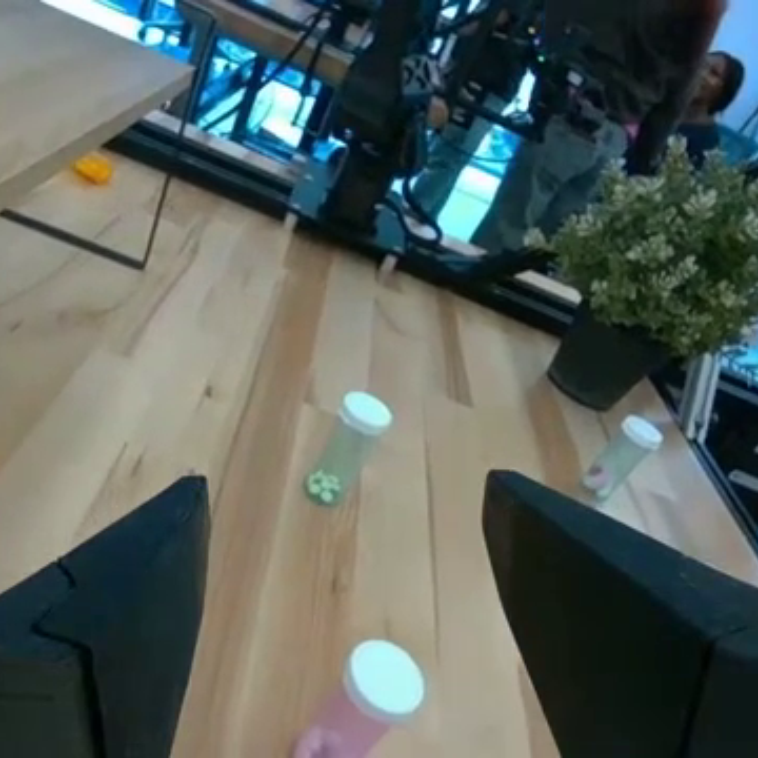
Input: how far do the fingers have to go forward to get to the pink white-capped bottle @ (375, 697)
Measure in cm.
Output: About 7.4cm.
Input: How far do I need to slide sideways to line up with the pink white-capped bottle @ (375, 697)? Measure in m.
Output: Around 0.019m right.
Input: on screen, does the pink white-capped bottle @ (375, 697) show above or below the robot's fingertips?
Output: In the picture, the pink white-capped bottle @ (375, 697) is below the robot's fingertips.
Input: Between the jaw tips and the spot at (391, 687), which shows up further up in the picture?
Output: In the picture, the jaw tips appear further up.
